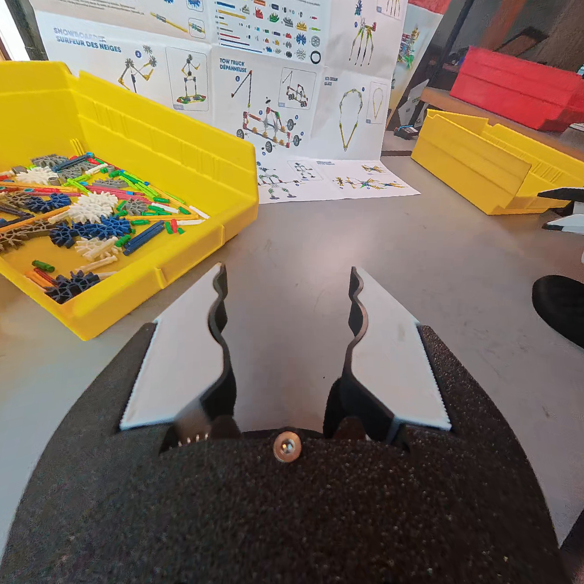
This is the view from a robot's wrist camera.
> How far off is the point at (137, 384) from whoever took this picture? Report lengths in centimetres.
6.9 centimetres.
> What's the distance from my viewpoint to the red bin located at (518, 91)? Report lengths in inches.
23.1 inches.
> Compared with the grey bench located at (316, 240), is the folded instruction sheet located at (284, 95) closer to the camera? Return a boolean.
False
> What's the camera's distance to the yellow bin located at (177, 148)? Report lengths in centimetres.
28.2 centimetres.
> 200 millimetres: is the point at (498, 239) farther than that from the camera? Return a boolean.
True
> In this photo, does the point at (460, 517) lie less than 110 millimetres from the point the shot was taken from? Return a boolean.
True
